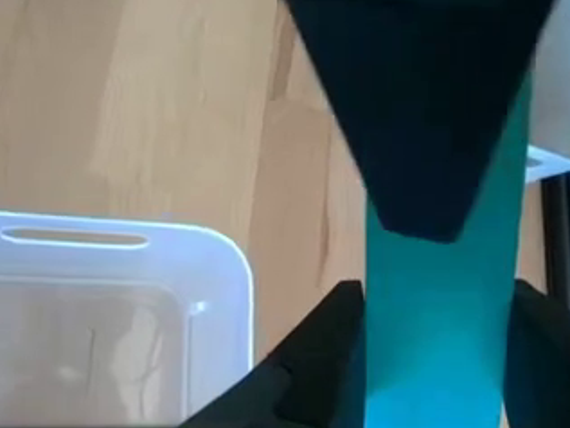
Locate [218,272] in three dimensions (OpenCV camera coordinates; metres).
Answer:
(-0.031, 0.028, 0.285)

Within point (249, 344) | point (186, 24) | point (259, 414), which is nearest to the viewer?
point (259, 414)

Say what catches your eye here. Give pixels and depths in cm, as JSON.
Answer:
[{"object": "green block", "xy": [436, 349], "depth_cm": 9.9}]

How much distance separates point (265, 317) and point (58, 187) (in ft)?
0.43

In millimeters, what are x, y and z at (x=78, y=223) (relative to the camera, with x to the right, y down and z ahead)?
(-81, 4, 243)

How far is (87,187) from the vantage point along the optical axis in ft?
1.07

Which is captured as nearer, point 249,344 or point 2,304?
point 249,344

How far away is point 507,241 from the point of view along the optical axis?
0.302 feet

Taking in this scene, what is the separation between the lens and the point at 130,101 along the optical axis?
34.8 centimetres

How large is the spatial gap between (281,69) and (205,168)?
92 millimetres

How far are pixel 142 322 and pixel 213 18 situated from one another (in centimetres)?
19.7

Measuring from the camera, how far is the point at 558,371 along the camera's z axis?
0.07 metres

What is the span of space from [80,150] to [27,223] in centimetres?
9.8

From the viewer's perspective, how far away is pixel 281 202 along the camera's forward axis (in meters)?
0.37

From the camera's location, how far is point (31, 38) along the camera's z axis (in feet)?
1.10

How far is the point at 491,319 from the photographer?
90 millimetres

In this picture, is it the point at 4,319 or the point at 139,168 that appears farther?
the point at 139,168

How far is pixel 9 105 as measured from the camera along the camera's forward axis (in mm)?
323
